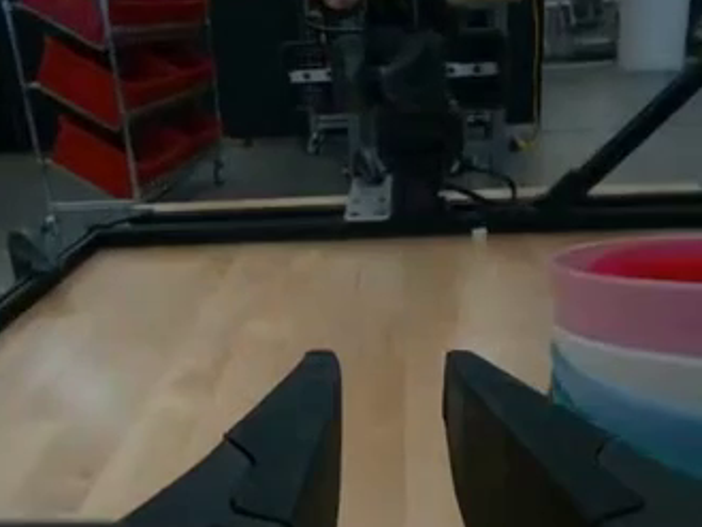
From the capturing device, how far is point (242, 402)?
454 mm

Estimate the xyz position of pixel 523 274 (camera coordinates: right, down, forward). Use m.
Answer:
(0.156, 0.010, 0.629)

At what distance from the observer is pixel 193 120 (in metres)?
3.420

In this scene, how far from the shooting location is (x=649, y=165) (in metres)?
3.241

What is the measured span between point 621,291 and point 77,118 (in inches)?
118.50

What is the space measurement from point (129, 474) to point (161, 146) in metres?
2.861

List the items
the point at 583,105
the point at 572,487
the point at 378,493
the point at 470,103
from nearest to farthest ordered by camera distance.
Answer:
1. the point at 572,487
2. the point at 378,493
3. the point at 470,103
4. the point at 583,105

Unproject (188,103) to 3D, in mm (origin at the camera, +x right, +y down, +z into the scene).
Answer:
(-802, -790, 3391)

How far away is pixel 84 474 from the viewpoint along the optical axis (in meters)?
0.391

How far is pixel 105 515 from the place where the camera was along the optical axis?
359 millimetres

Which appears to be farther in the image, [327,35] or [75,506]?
[327,35]

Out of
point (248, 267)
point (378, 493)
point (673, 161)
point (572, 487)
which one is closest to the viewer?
point (572, 487)

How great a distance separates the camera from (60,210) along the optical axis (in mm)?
3265

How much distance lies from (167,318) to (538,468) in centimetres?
53.9

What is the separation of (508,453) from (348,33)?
527mm

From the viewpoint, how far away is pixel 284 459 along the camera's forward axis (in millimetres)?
70

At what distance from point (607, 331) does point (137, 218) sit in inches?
27.15

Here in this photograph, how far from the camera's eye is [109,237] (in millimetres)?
770

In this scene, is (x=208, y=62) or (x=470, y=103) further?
(x=208, y=62)

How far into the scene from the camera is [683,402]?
206 mm

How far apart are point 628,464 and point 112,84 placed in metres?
2.937

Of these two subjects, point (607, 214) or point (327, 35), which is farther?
point (607, 214)

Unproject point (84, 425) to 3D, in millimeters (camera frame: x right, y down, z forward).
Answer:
(-171, 104, 438)
